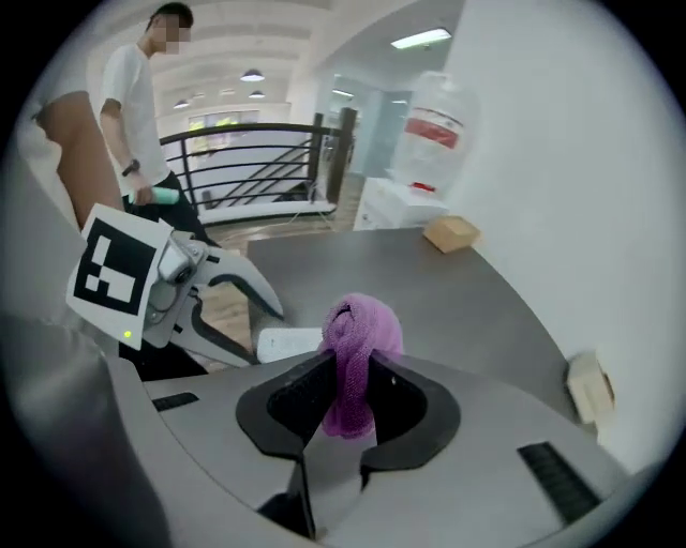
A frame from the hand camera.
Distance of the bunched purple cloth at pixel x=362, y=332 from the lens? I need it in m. The bunched purple cloth at pixel x=362, y=332 sits about 0.096 m away.
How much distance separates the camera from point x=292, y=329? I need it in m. 0.231 m or so.
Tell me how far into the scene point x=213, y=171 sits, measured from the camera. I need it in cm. Close to 156.8 cm.
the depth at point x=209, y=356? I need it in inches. Maybe 4.8 in.
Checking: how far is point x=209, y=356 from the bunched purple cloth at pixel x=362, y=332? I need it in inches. 6.2 in
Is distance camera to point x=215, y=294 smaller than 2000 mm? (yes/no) yes
